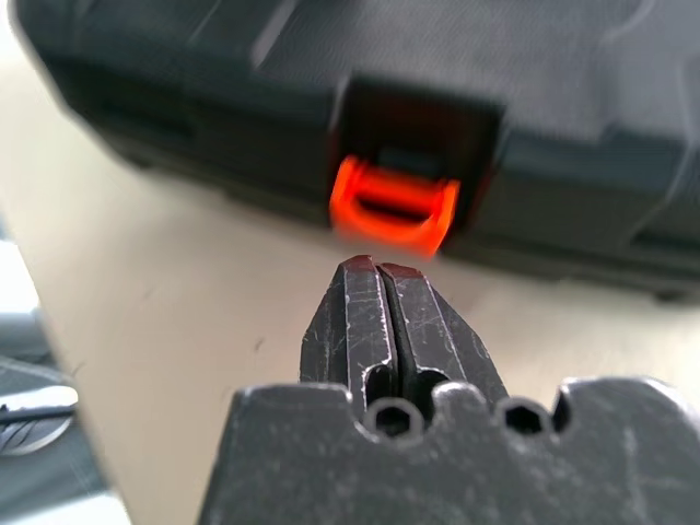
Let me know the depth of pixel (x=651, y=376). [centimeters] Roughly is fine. 13 centimeters.
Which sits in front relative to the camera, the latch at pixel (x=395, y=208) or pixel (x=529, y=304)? The latch at pixel (x=395, y=208).
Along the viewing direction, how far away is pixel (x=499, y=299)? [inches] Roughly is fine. 5 inches.
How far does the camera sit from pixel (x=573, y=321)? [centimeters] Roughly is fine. 14 centimeters.
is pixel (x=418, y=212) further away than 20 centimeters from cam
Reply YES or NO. NO.
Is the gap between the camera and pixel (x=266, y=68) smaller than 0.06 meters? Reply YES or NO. NO.
